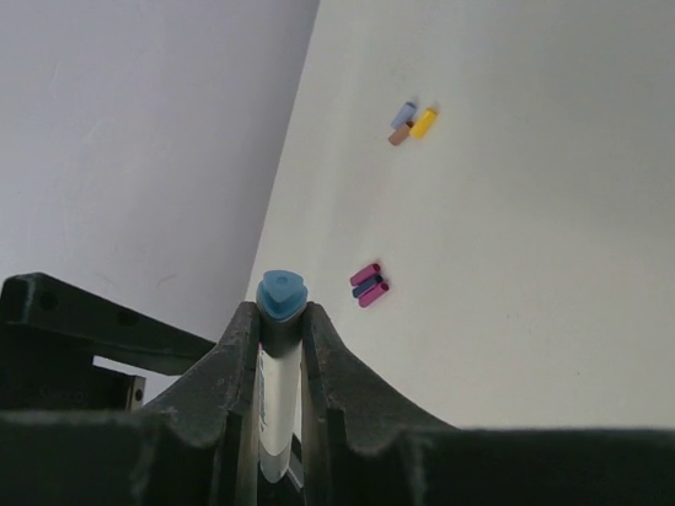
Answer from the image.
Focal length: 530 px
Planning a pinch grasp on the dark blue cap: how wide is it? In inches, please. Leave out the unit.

0.5

